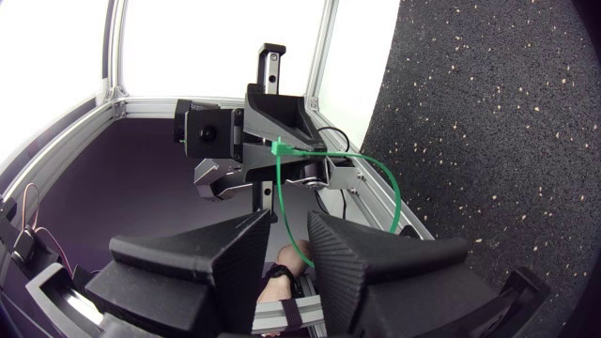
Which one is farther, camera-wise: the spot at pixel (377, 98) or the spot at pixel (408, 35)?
the spot at pixel (377, 98)

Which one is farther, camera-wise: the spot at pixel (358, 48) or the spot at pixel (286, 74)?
the spot at pixel (286, 74)

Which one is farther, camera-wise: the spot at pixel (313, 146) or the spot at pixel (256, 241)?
the spot at pixel (313, 146)

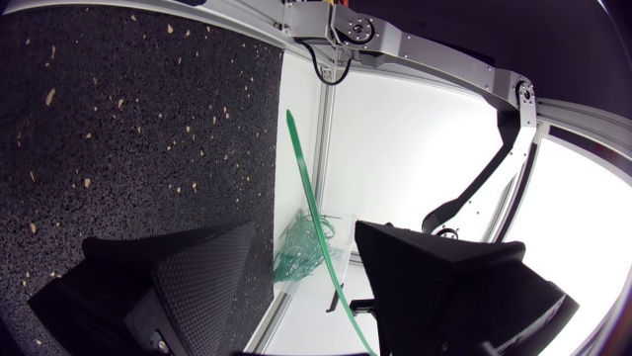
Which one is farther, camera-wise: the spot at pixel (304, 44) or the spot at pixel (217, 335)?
the spot at pixel (304, 44)

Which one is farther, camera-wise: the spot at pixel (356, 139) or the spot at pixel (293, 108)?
the spot at pixel (356, 139)

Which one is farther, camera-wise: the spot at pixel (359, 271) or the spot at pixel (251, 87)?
the spot at pixel (359, 271)

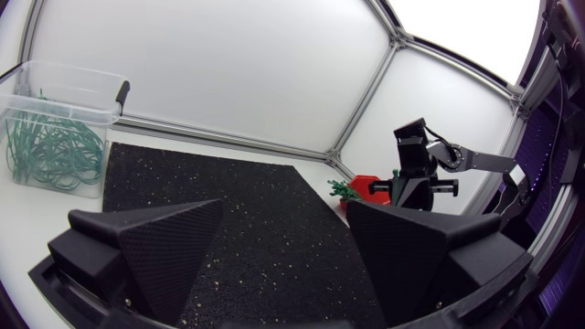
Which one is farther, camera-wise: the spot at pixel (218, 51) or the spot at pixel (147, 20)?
the spot at pixel (218, 51)

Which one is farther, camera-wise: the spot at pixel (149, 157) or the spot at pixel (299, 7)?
the spot at pixel (299, 7)

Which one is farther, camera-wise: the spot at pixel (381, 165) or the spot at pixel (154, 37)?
the spot at pixel (381, 165)

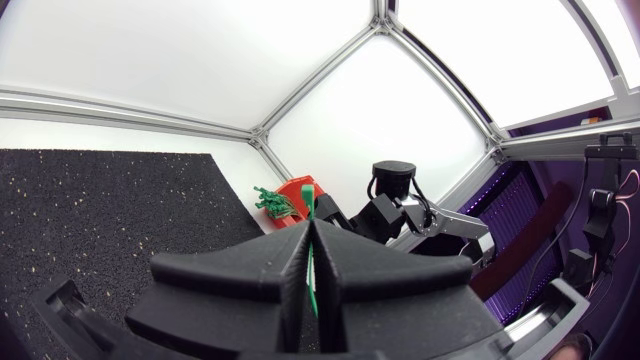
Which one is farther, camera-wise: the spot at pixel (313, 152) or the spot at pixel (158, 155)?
the spot at pixel (313, 152)

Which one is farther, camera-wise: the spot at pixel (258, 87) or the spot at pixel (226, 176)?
the spot at pixel (258, 87)

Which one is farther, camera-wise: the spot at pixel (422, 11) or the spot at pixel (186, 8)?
the spot at pixel (422, 11)

